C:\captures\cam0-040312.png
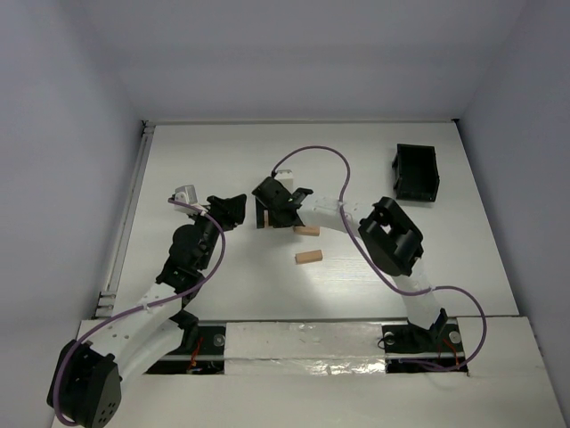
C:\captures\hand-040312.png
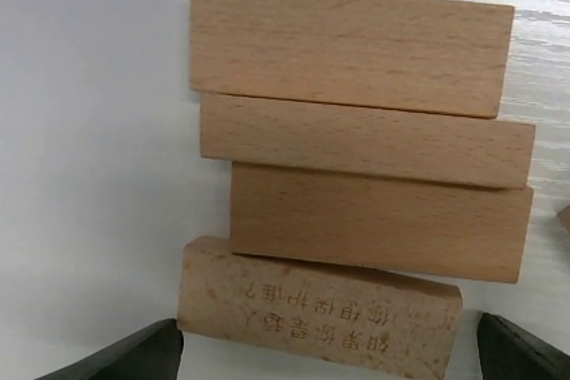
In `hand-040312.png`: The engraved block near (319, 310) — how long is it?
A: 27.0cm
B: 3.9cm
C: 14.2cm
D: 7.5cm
D: 7.5cm
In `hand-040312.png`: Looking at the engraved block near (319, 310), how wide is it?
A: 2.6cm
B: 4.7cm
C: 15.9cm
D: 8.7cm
A: 2.6cm
